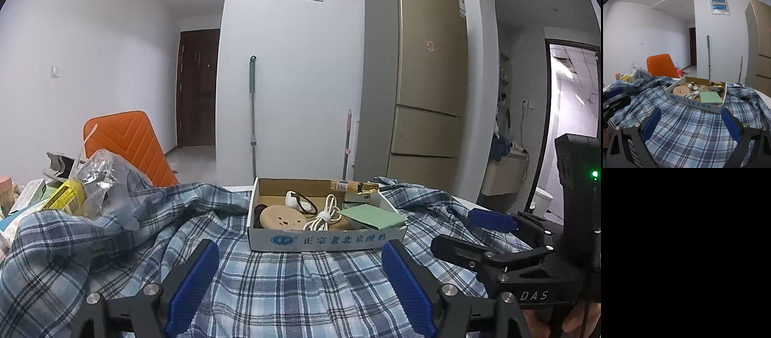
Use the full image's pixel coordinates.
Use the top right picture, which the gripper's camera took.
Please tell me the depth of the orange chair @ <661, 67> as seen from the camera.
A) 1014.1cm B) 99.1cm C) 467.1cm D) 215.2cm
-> B)
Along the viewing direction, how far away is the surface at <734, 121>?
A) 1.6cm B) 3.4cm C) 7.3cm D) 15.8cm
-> C)
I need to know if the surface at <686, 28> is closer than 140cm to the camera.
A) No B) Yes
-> A)
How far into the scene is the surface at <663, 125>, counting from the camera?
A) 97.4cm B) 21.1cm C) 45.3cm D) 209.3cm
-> B)
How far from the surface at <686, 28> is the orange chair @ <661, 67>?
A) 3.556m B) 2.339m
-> A)
